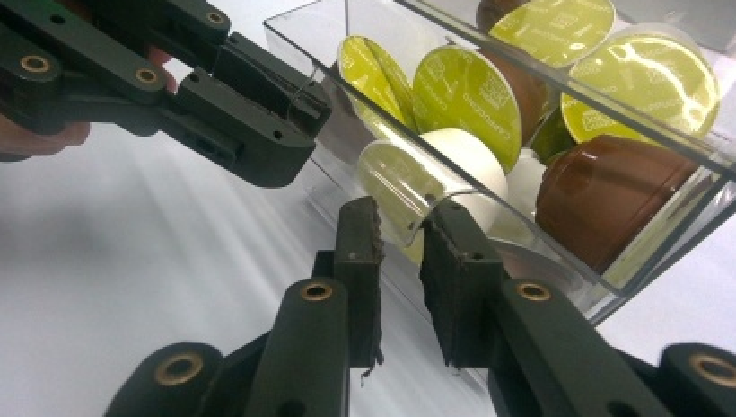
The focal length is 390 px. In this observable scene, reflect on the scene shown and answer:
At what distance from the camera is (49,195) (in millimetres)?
232

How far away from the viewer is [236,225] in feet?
0.708

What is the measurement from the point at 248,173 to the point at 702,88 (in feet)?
0.498

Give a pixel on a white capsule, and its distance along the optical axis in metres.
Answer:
[480,169], 0.106 metres

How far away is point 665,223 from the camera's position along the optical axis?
0.279 ft

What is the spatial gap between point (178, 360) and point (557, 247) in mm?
77

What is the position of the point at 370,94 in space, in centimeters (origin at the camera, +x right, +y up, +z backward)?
(0.1, 4.0, -13.7)

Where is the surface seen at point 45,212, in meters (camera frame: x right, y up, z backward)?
(-0.188, -0.003, -0.223)

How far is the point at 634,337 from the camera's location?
0.579 feet

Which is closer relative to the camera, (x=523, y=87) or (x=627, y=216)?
(x=627, y=216)

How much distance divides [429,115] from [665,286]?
153mm

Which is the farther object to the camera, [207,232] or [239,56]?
[207,232]

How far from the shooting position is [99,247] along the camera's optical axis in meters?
0.209

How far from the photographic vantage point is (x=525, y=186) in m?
0.113

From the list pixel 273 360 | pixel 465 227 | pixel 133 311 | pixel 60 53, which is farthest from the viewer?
pixel 133 311

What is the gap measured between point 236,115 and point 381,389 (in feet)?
0.402

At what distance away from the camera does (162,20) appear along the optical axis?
0.451 ft

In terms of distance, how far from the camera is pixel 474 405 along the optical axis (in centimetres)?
16.0
